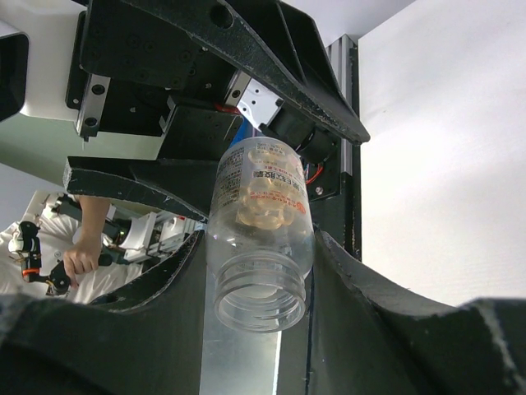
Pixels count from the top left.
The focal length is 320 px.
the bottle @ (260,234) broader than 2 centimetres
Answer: yes
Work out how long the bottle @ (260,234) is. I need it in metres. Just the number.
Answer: 0.095
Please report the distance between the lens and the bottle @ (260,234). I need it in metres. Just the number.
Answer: 0.125
